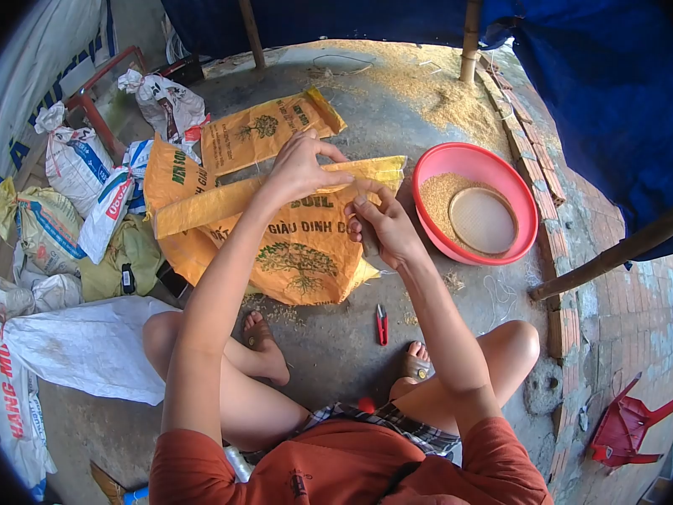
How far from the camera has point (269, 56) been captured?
1437mm

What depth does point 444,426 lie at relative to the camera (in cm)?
33.7

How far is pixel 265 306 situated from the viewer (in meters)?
0.744

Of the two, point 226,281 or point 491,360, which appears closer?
point 226,281

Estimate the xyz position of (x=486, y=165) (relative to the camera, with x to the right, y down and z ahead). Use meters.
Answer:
(0.576, -0.335, 0.835)

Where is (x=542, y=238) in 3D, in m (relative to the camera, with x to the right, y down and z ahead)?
(0.807, -0.056, 0.774)

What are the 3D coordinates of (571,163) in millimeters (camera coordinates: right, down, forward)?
(649, -247, 458)

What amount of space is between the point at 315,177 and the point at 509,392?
43.5cm

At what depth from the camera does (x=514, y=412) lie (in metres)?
0.567

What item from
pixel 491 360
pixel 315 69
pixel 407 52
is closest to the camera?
pixel 491 360

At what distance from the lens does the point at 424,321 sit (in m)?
0.322

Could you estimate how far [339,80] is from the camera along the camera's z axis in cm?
119.1

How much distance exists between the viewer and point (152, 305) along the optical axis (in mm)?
667

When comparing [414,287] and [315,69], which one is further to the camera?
[315,69]

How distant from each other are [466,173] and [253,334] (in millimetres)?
941

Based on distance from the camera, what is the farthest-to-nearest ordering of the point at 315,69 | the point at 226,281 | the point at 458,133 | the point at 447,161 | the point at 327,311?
1. the point at 315,69
2. the point at 458,133
3. the point at 447,161
4. the point at 327,311
5. the point at 226,281

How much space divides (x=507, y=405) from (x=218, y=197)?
941 mm

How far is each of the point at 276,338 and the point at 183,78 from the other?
1875 mm

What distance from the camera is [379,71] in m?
1.254

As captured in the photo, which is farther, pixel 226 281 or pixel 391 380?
pixel 391 380

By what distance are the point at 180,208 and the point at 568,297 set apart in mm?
1127

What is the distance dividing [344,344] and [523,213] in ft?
2.499

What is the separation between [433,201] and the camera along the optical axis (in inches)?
32.83
